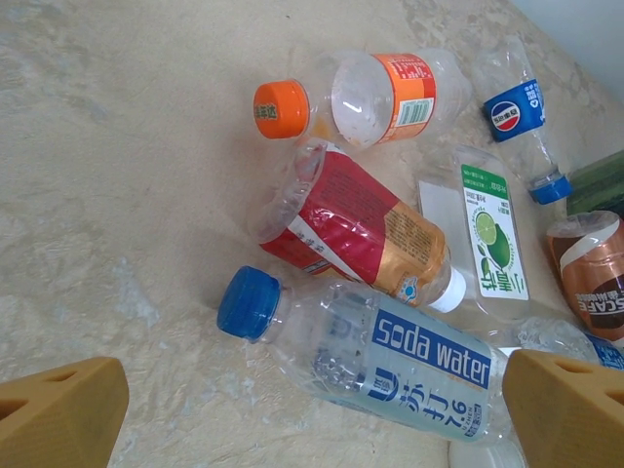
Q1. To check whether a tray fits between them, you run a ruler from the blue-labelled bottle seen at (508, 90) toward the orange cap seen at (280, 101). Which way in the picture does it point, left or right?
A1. left

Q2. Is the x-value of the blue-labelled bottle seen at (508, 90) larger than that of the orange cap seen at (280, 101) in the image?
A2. yes

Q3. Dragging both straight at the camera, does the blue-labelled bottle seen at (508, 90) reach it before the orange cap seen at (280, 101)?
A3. no

